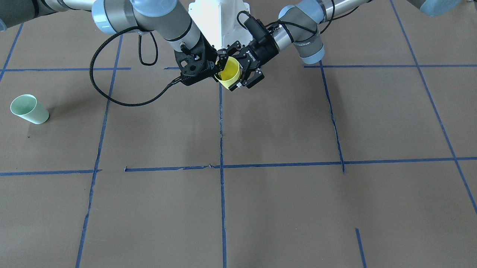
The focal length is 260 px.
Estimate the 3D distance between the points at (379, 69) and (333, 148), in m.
0.415
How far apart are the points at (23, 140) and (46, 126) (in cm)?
7.7
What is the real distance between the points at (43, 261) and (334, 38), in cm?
125.8
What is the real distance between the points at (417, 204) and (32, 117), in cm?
125.7
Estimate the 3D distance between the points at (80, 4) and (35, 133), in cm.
45.9
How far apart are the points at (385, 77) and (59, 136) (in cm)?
120.3
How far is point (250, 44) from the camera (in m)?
0.720
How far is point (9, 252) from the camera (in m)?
0.706
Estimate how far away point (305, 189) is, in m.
0.814
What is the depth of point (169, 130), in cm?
88.0
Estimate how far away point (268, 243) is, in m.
0.745
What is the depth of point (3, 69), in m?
0.939
